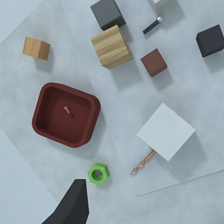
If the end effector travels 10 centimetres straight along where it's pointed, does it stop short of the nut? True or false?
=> true
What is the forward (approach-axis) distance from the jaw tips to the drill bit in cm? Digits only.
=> 23.9
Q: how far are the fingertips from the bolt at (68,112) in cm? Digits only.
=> 30.5
